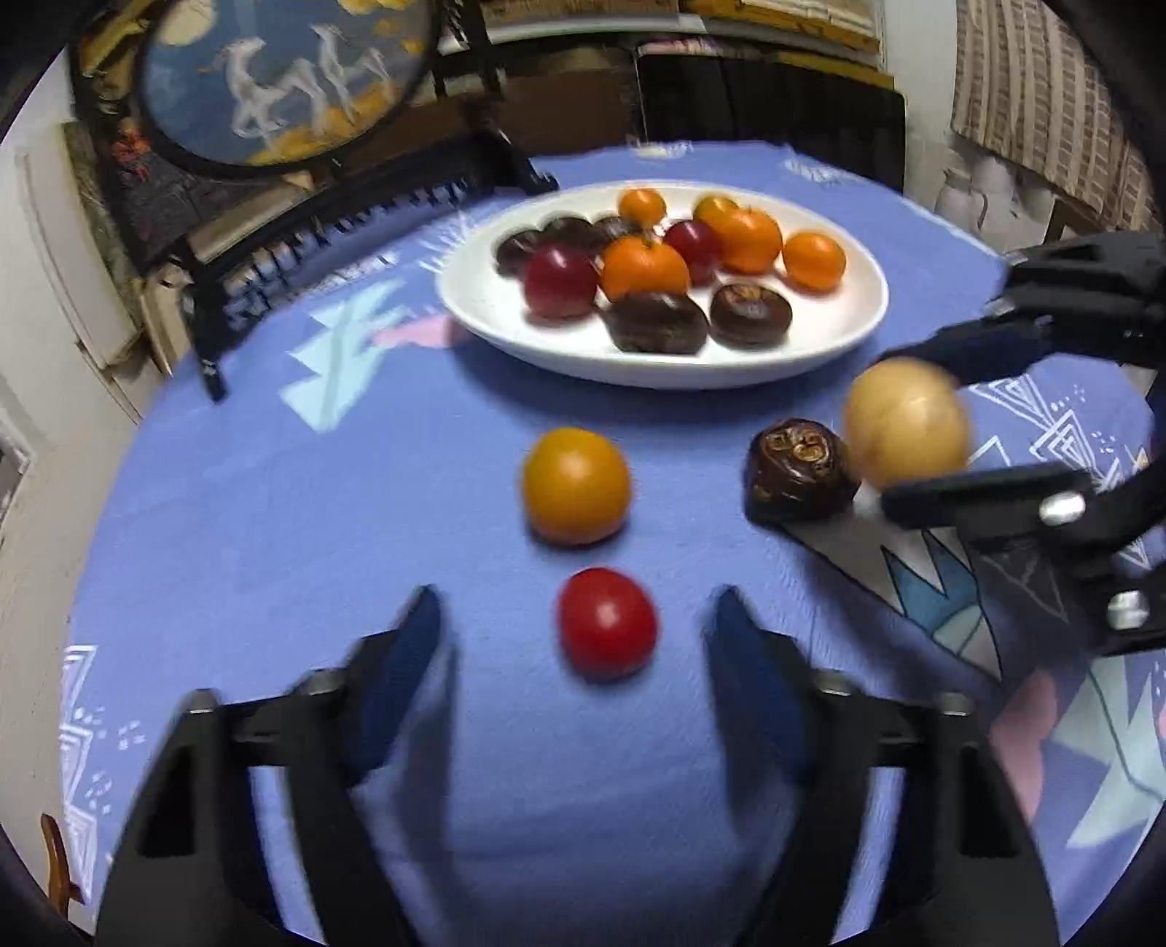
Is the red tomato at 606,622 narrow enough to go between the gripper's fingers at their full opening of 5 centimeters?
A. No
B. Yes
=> B
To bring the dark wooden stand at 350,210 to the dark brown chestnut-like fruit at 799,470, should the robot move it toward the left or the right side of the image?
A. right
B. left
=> A
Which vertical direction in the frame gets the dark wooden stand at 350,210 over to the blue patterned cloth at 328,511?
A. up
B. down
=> B
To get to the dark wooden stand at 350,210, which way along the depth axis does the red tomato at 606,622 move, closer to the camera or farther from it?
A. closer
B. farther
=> B
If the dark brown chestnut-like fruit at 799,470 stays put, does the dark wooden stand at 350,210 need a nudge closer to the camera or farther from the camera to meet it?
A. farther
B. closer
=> B
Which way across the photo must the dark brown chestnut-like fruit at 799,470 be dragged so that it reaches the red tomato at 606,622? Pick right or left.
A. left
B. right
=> A
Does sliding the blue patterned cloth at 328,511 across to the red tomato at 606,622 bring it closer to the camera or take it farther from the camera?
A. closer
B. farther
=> A
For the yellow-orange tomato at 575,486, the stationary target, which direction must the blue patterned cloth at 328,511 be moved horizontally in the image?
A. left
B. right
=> B
